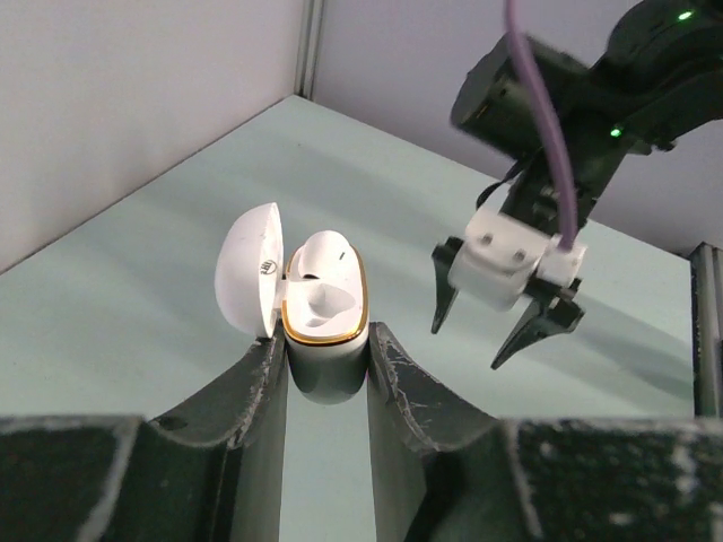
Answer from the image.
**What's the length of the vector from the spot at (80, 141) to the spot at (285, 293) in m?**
Roughly 0.502 metres.

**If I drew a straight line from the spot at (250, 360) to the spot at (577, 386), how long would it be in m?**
Close to 0.511 metres.

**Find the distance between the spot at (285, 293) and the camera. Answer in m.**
Maybe 0.131 metres.

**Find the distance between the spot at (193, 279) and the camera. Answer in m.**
About 0.533 metres.

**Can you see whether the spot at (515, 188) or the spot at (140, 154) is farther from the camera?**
The spot at (140, 154) is the farther one.

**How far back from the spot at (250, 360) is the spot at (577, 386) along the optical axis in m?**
By about 0.428 metres.

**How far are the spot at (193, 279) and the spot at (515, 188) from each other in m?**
roughly 0.354 metres

